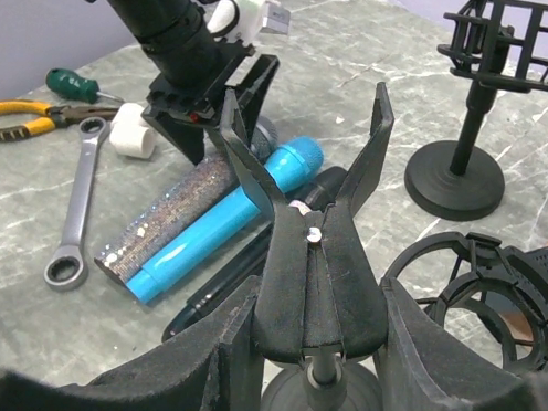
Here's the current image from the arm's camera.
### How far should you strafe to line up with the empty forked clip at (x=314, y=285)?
left 2 mm

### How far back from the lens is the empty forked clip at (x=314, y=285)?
~124 mm

